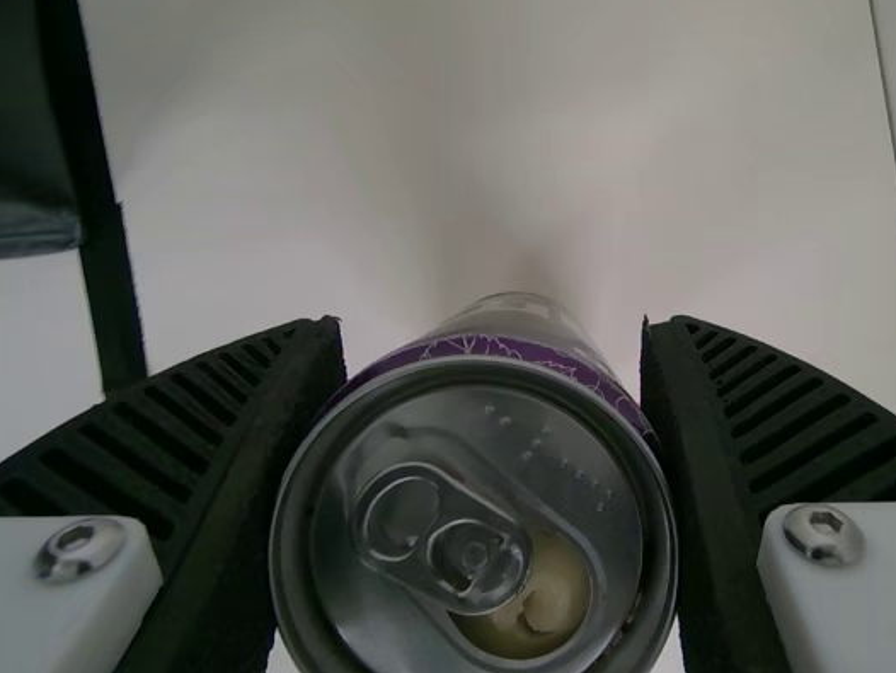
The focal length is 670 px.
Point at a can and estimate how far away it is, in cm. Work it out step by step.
Pixel: (474, 530)
Edge pixels: (278, 497), (670, 497)
Size in pixels = 670 - 278 = 392 px
Actual size: about 5.0 cm
Depth = focal length * actual size / size in pixels = 670 * 5.0 / 392 = 8.5 cm
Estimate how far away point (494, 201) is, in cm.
25.3
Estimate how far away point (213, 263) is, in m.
0.253
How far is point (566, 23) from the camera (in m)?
0.252
